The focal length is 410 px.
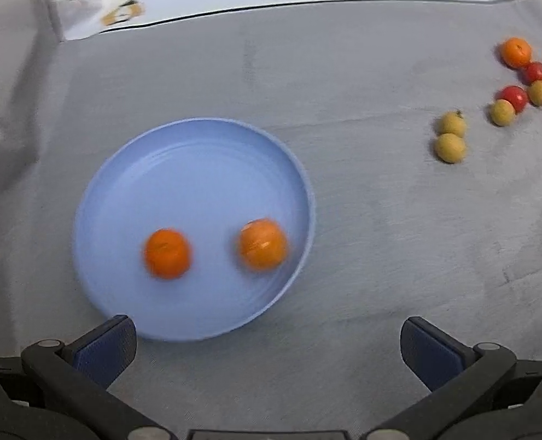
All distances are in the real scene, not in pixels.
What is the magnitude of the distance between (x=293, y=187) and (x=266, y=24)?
0.806 feet

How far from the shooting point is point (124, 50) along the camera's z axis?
1.486 ft

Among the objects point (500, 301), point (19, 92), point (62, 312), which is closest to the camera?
point (500, 301)

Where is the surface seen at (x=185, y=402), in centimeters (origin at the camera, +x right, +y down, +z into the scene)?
(-6.2, 13.2, 27.1)

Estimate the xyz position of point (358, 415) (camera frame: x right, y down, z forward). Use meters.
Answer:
(0.061, 0.137, 0.258)

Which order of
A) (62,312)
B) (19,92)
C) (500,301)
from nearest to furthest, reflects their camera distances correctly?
(500,301) → (62,312) → (19,92)

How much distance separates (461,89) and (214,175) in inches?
10.67

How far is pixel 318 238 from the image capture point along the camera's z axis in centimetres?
32.3

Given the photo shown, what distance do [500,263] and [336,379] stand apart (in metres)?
0.16

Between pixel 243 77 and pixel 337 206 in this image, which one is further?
pixel 243 77

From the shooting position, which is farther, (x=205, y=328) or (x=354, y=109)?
(x=354, y=109)

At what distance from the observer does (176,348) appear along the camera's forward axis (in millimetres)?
287

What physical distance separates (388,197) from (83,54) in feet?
1.34

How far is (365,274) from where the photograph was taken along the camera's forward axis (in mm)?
305

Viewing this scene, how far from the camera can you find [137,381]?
10.94 inches

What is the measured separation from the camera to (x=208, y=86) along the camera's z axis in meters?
0.41

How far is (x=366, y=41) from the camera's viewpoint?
16.71 inches

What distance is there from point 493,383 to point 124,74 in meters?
0.47

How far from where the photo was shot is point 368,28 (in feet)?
1.43

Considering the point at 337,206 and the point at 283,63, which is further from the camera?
the point at 283,63

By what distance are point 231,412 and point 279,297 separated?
91 millimetres

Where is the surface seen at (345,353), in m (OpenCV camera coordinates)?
(0.054, 0.096, 0.279)

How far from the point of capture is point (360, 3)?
45.9cm
